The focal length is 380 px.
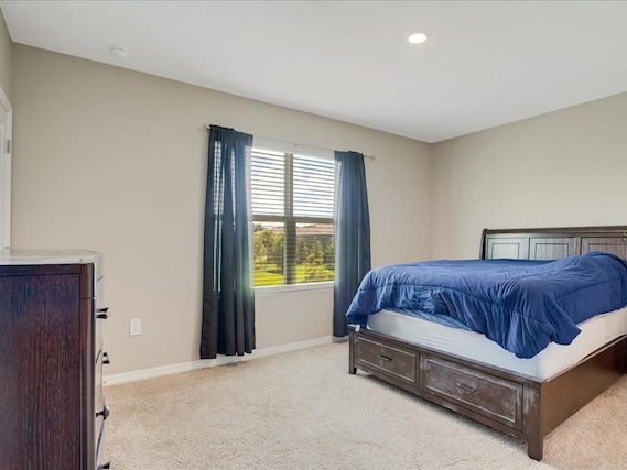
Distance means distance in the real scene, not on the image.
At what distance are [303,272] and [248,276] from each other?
2.33 ft

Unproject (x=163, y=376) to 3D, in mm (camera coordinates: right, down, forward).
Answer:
(-1180, 1122, 3061)

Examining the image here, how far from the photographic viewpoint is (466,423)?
223 cm

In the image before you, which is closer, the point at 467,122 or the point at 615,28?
the point at 615,28

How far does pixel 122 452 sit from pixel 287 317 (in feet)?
6.42

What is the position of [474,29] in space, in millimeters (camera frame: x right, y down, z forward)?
(992, -1269, 2323)

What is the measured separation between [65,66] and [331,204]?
8.31 feet

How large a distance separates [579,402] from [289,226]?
8.78 feet

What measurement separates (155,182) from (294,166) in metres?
1.35

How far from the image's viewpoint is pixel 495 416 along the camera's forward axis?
2.04 metres

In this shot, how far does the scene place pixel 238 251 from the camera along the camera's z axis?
3.34 meters

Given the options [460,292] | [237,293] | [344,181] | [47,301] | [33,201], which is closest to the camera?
[47,301]

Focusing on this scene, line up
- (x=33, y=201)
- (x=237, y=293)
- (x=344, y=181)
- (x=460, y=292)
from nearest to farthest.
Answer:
(x=460, y=292), (x=33, y=201), (x=237, y=293), (x=344, y=181)

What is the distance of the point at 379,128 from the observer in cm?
440

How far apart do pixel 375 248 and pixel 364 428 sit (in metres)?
2.49

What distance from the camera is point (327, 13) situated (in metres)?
2.21

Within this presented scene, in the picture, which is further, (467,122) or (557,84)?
(467,122)

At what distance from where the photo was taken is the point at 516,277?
2.14 meters

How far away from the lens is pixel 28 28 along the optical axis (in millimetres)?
2450

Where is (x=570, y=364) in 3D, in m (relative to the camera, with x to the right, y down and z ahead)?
(1.45, 0.73, 2.11)

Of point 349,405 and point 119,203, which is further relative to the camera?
point 119,203

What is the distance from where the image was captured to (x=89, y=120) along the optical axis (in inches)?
113

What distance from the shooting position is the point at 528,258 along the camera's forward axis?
153 inches
